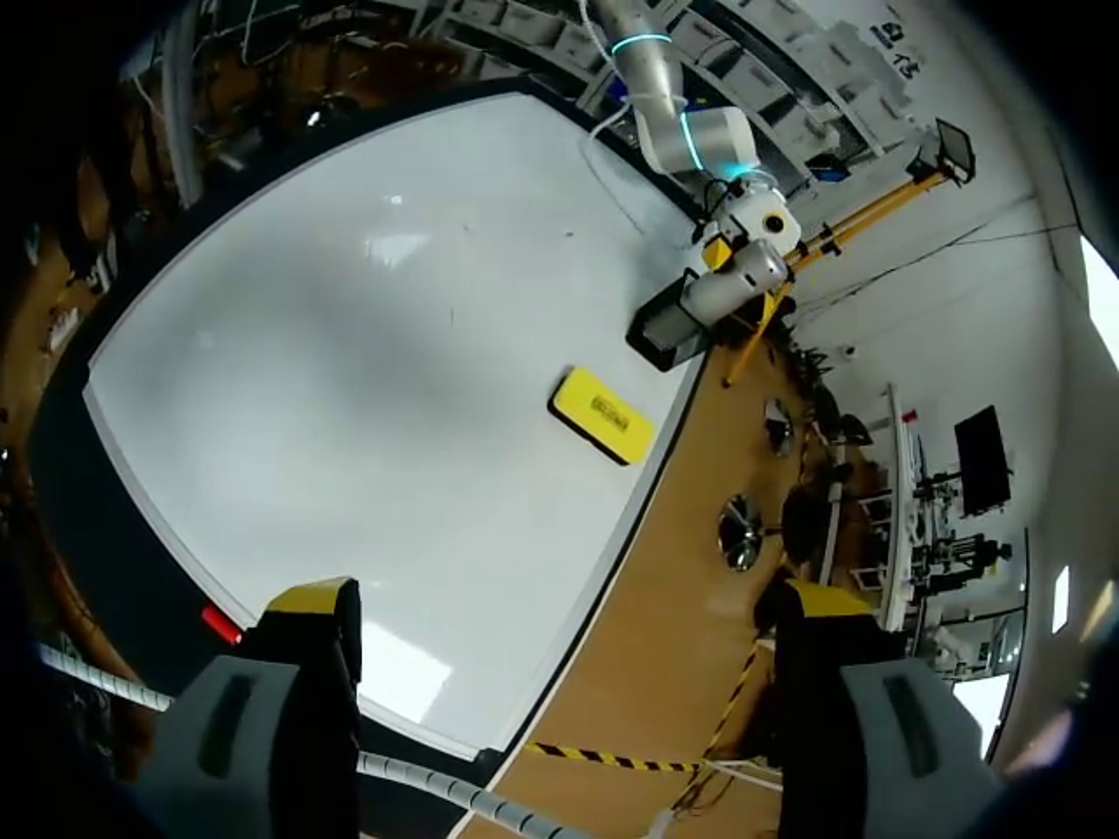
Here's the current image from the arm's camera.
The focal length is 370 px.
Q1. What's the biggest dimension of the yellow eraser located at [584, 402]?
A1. About 112 mm

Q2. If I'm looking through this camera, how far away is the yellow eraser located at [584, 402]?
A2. About 357 mm

